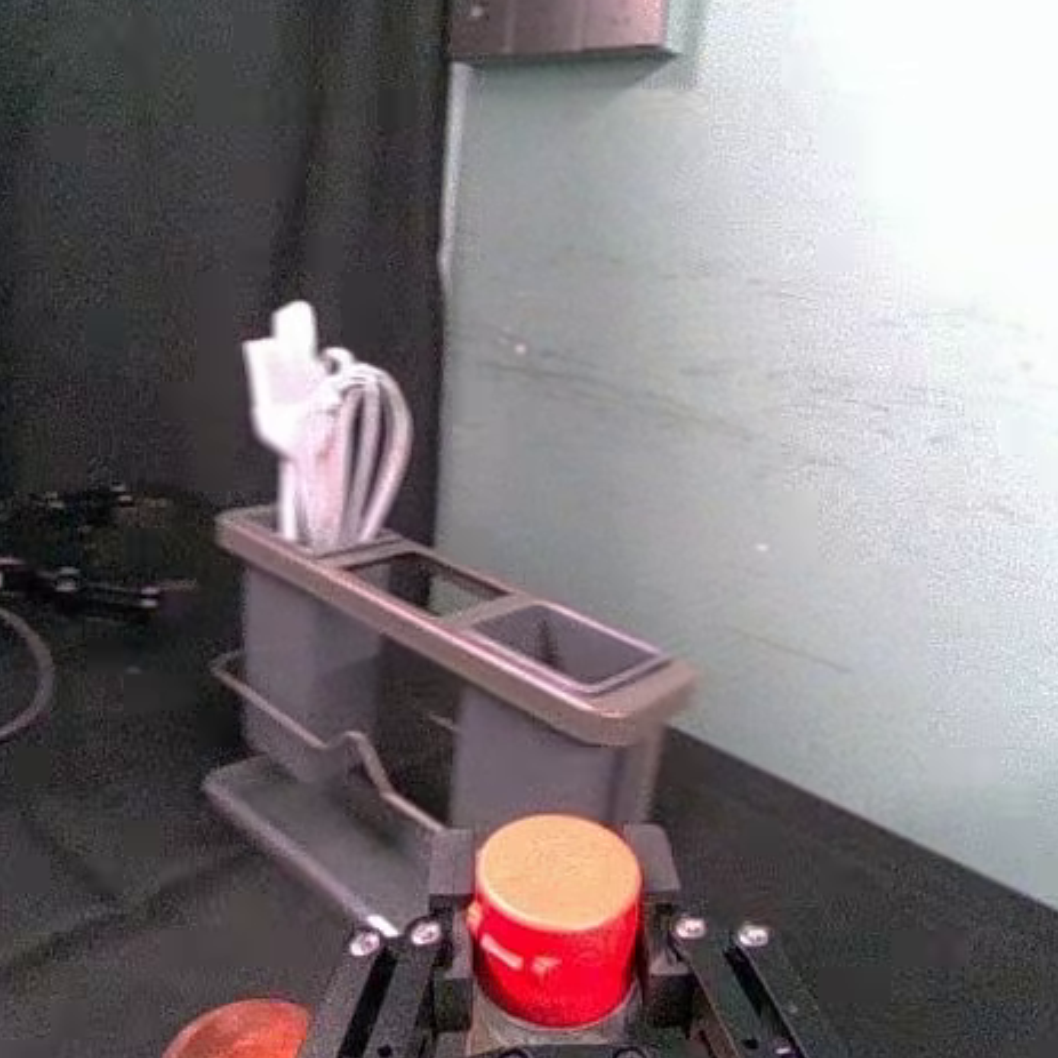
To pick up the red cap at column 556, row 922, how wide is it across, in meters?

0.025 m

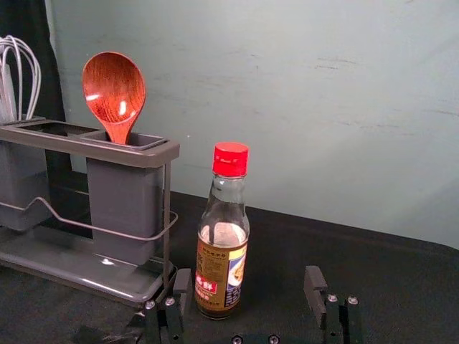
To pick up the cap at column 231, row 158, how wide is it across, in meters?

0.028 m

